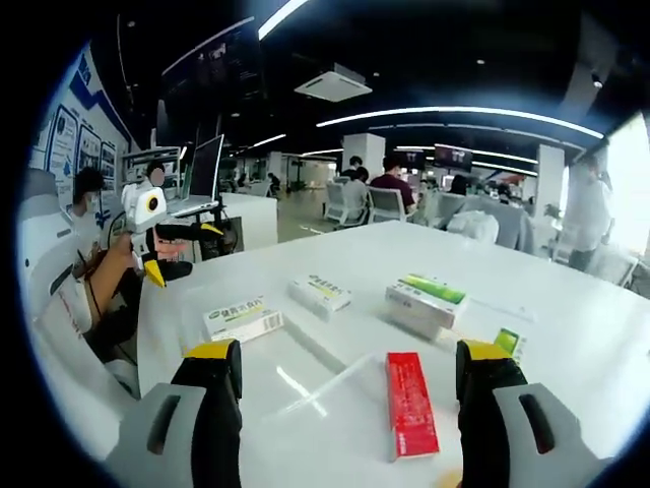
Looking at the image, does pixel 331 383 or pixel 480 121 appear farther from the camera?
pixel 480 121

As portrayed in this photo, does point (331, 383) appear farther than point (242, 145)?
No

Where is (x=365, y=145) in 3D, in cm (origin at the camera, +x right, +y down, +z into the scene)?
(46.4, -251.4, 490.0)

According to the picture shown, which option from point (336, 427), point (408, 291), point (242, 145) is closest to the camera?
point (336, 427)

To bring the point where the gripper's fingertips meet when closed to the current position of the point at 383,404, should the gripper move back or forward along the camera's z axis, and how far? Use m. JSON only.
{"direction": "forward", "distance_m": 0.063}

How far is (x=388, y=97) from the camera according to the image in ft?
11.075

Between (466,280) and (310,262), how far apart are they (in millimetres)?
416

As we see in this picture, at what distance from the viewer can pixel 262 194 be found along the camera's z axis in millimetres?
2651

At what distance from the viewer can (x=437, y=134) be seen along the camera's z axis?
15.611ft

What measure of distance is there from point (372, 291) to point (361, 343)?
0.161 m

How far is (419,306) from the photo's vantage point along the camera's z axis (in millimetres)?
300

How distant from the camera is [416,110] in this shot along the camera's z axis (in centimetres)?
360.9

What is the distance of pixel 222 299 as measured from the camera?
1.201 ft

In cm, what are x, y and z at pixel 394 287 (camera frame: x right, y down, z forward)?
(7.7, 6.3, 33.5)

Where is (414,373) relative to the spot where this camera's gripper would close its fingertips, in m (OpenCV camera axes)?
(0.067, 0.088, 0.080)

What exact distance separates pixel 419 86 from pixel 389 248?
11.887 feet

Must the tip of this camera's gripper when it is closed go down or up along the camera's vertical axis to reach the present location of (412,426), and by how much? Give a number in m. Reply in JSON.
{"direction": "down", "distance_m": 0.110}

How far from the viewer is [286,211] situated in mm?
4936

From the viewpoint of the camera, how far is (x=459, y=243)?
824mm

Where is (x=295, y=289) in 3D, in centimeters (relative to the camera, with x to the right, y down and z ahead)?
(-9.6, 7.7, 39.2)

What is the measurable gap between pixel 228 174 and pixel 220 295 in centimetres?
560.6

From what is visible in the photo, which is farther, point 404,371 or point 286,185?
point 286,185

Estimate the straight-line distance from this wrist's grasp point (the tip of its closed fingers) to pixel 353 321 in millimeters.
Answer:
222

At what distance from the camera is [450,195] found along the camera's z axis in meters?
2.004

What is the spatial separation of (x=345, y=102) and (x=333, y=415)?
188.79 inches

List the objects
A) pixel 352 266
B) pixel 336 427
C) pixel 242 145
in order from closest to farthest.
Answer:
1. pixel 336 427
2. pixel 352 266
3. pixel 242 145

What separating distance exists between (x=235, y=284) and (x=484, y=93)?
4.165m
